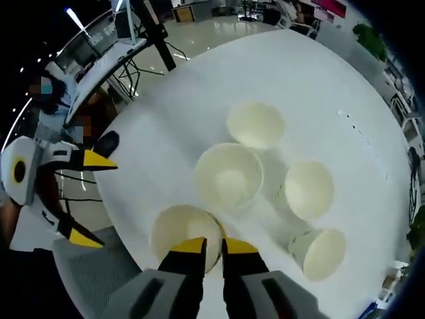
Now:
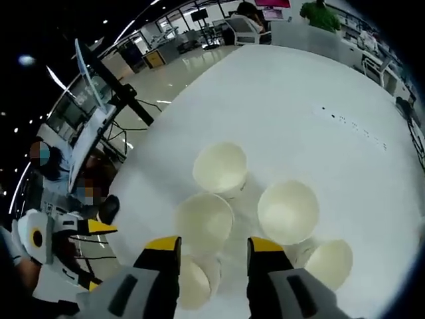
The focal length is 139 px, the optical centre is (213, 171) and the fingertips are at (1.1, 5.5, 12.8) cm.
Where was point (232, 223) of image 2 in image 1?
[260, 184]
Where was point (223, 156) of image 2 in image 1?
[262, 116]
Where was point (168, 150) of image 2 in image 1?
[188, 97]
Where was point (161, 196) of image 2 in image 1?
[168, 145]
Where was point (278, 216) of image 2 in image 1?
[296, 191]
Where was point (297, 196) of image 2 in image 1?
[317, 177]
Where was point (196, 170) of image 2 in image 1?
[230, 121]
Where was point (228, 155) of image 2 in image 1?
[267, 117]
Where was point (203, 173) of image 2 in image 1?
[238, 126]
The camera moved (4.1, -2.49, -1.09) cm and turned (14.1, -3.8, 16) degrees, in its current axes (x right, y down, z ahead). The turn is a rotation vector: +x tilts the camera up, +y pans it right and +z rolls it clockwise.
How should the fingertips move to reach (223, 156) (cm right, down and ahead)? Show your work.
In image 1: (262, 116)
Lens distortion: too large to triangulate
Estimated depth ≈ 18.7 cm
Right of the camera = (x - centre x) × depth / focal length = (223 - 213) × 18.7 / 139 = 1.3 cm
Down from the camera = (y - centre y) × depth / focal length = (156 - 171) × 18.7 / 139 = -2.0 cm
Offset = (right, down, depth) - fingertips = (1.3, -2.0, 18.7) - (1.1, 5.5, 12.8) = (0.2, -7.5, 5.9) cm
Would closing now pinch that exact spot? no
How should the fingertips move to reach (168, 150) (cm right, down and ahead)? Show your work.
In image 1: (188, 97)
Lens distortion: too large to triangulate
Estimated depth ≈ 33.7 cm
Right of the camera ≈ -11.4 cm
Down from the camera ≈ -5.2 cm
Offset = (right, down, depth) - fingertips = (-11.4, -5.2, 33.7) - (1.1, 5.5, 12.8) = (-12.5, -10.7, 20.9) cm
Would closing now pinch that exact spot? no
